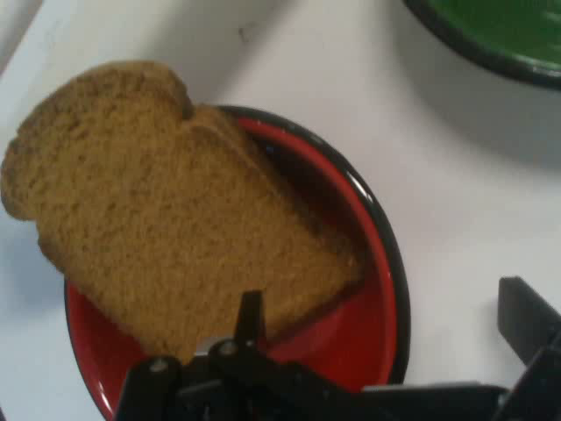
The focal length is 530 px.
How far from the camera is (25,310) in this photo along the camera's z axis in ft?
1.05

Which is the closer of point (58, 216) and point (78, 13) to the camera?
point (58, 216)

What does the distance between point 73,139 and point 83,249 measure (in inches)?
1.83

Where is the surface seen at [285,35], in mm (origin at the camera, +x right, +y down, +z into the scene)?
(2, -82, 250)

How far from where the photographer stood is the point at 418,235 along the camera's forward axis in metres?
0.23

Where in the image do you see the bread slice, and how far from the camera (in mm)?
(166,210), 208 mm

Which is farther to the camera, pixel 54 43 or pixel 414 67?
pixel 54 43

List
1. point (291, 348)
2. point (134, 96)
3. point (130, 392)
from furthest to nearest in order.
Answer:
point (291, 348) > point (134, 96) > point (130, 392)

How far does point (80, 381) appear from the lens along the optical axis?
0.31m

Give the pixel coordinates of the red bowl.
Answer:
(387, 290)

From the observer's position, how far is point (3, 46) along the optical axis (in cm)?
32.2

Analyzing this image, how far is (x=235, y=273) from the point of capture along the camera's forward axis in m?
0.21

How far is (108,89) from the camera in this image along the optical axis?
18.8cm

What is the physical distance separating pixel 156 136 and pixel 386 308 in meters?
0.10

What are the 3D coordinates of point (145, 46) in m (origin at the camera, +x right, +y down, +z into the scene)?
(-0.071, -0.086, 0.281)

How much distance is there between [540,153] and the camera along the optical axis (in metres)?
0.21

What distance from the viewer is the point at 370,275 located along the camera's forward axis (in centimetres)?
21.8

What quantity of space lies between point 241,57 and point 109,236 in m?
0.11

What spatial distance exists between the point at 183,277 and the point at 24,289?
154mm
